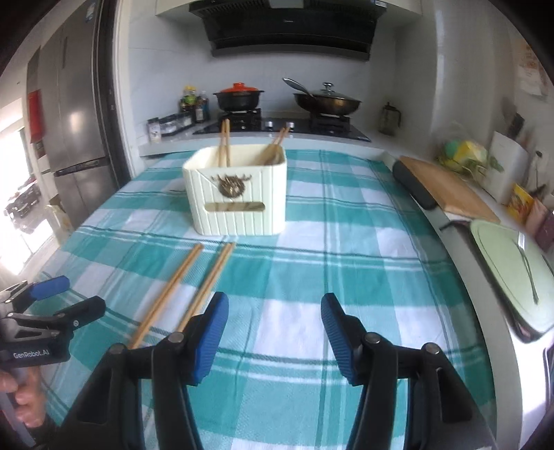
From where this photo was taken, how far away is pixel (355,104)?
740 millimetres.
How far is pixel (340,171) from me, looking through this camera?
589 millimetres.
Tell me the distance between the camera and pixel (354,96).
964 millimetres.
what depth is pixel (273,215) at
336 millimetres.
Is the distance from the camera to pixel (265,135) greater than the distance to pixel (294,281)? Write 1 for yes and 0 for no.
1
In this picture, how far from the camera is pixel (253,385)?
178 millimetres.
Report the point-to-point distance between pixel (294,281) and pixel (340,171).
433 millimetres.
